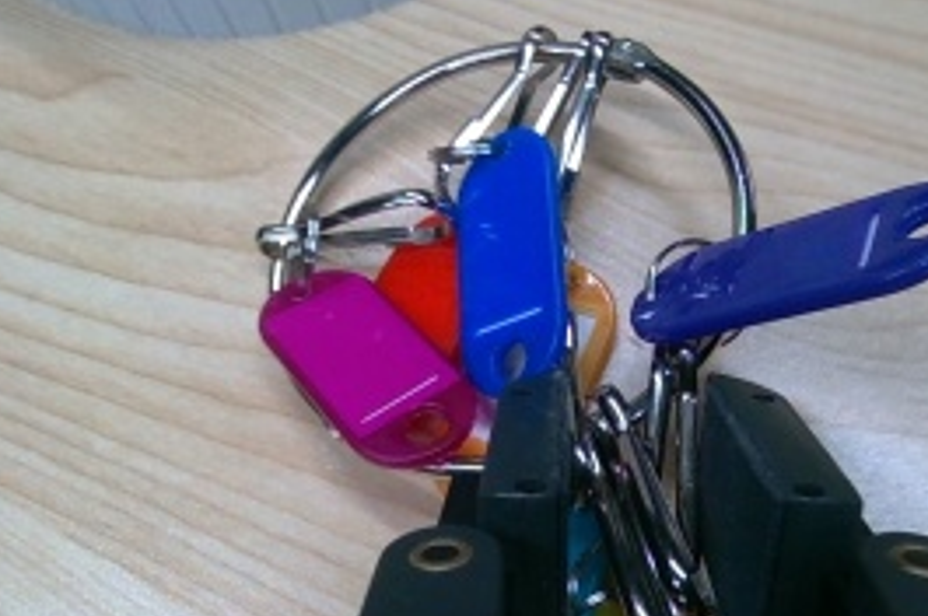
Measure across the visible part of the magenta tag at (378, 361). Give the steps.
Physical size ≈ 2.0 cm
Endpoints: (323, 417), (412, 328)
Apparent size = sqrt((412 - 323)^2 + (417 - 328)^2) = 126 px
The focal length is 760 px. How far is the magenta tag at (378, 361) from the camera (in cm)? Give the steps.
Distance = focal length * physical size / apparent size = 760 * 2.0 / 126 = 12.1 cm
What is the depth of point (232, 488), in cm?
13.0
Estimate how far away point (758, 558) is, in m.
0.077
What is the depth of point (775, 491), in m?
0.074
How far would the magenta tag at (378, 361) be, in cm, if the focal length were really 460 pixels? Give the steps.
Distance = focal length * physical size / apparent size = 460 * 2.0 / 126 = 7.3 cm
